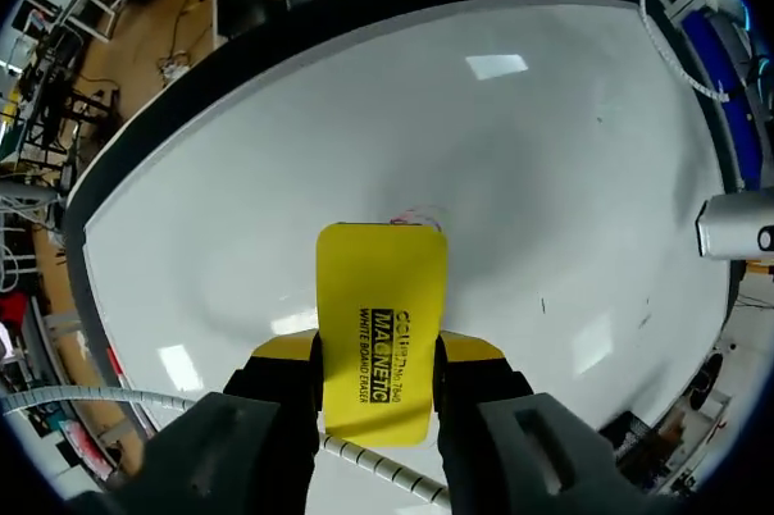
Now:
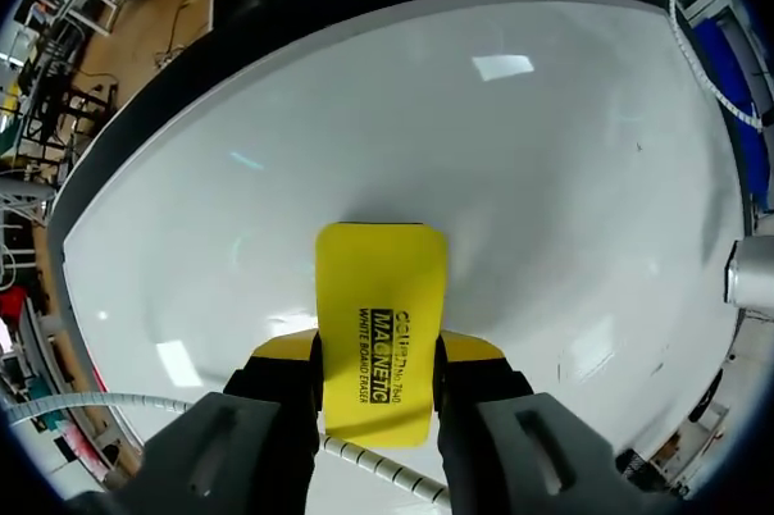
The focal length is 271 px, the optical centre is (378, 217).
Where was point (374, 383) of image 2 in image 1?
moved
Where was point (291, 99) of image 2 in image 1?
[320, 88]
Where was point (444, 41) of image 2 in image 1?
[434, 45]
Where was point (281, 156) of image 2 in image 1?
[313, 130]
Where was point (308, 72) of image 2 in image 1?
[332, 68]
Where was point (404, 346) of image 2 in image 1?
moved
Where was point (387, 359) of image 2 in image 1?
moved
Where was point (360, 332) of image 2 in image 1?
moved
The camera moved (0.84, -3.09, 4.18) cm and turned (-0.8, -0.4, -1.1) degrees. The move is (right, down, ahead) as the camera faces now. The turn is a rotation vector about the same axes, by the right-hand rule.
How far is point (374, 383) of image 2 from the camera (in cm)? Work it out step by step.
In image 1: it moved, so can't triangulate
Estimated depth ≈ 8.9 cm
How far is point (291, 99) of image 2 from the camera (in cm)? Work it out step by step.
In image 1: (320, 88)
Lens distortion: too large to triangulate
Estimated depth ≈ 12.9 cm
